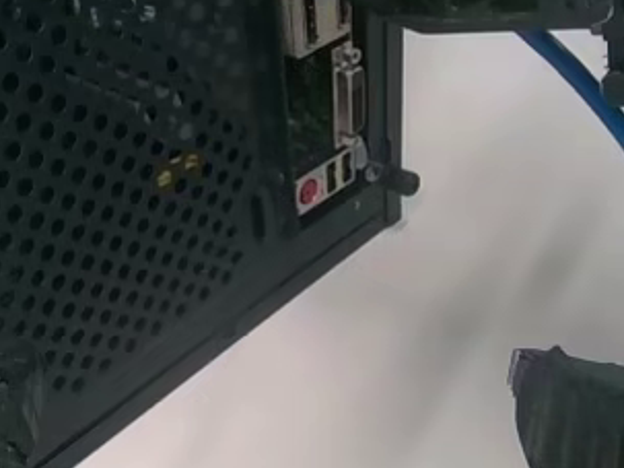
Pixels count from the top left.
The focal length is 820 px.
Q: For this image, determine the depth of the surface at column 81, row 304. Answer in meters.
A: ~0.23 meters
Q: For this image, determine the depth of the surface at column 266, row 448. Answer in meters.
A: ~0.26 meters
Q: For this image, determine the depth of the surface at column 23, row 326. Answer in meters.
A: ~0.22 meters
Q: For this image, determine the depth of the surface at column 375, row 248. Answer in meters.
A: ~0.33 meters
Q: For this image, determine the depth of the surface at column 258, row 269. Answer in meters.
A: ~0.28 meters
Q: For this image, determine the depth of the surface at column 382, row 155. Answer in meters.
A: ~0.32 meters
